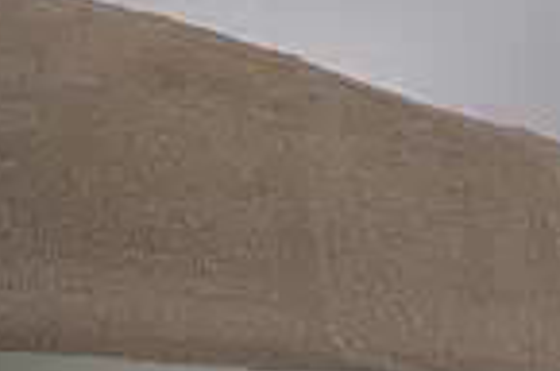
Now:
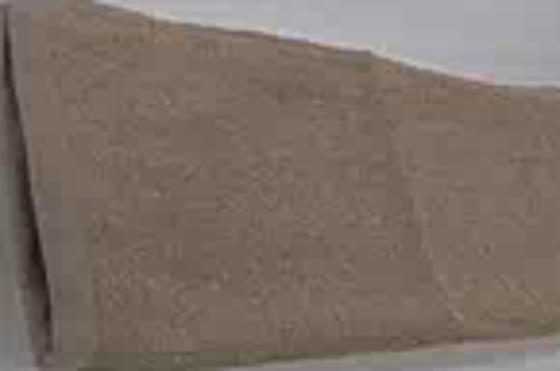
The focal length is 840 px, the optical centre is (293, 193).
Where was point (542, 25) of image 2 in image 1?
[522, 25]
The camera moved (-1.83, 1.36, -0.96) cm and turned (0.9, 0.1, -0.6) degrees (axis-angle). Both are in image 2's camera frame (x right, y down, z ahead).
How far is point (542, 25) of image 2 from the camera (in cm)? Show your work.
Same point in image 1: (522, 25)
Lens distortion: small
Corrected for the turn = (522, 25) rotated by (-0.9, -0.1, 0.6) degrees = (521, 41)
Disparity in x = 521 - 542 = -21 px
Pixels from centre = 521 - 293 = 228 px
Depth = (focal length * move right - pixels from centre * move ahead) / disparity = (840 * (-1.83) - 228 * (-0.96)) / (-21) = (-1537.2 - (-218.88)) / (-21) = -1318.32 / (-21) = 62.8 cm
